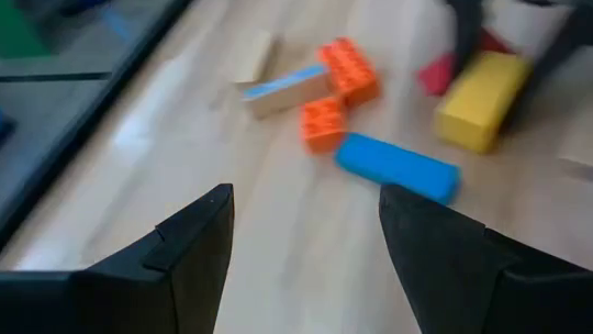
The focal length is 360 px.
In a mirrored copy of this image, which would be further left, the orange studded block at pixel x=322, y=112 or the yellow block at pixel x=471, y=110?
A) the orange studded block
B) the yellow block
B
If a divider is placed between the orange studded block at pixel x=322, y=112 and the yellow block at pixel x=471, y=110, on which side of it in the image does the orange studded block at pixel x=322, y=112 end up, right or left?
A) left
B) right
A
